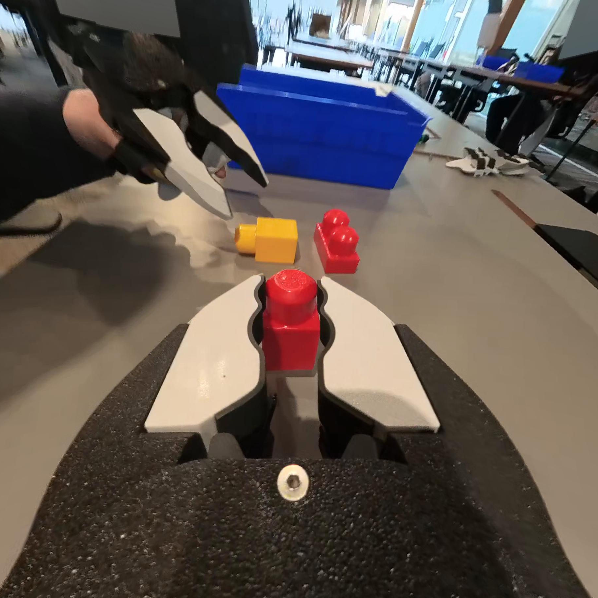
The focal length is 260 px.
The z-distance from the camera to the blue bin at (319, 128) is 0.36 meters.
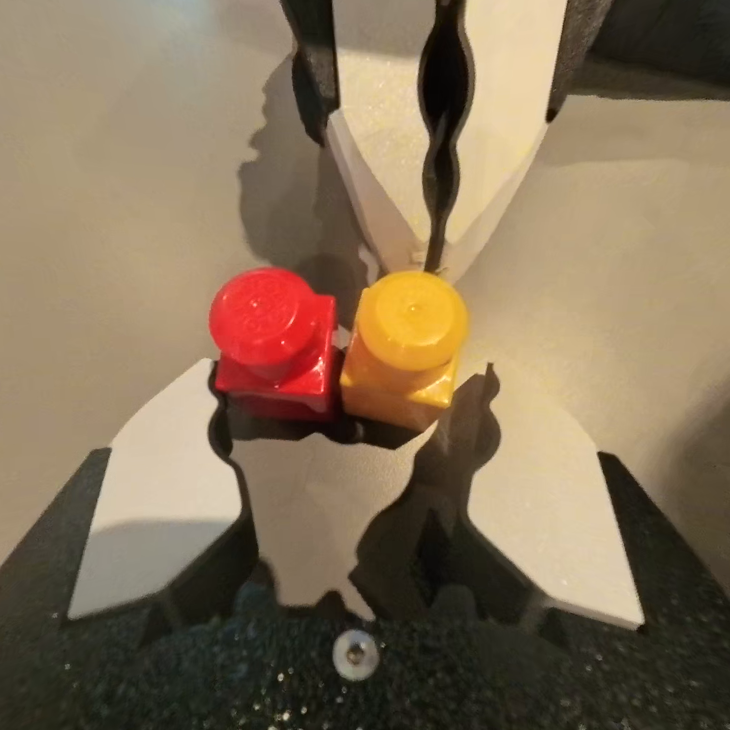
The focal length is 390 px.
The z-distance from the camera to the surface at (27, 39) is 0.21 meters.
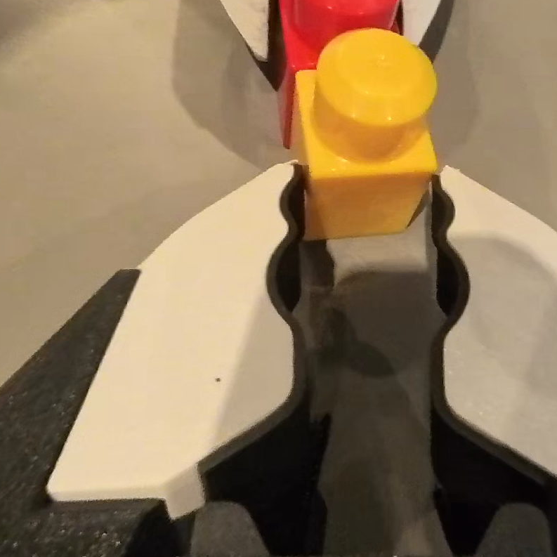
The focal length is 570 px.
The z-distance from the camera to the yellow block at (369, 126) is 0.12 meters.
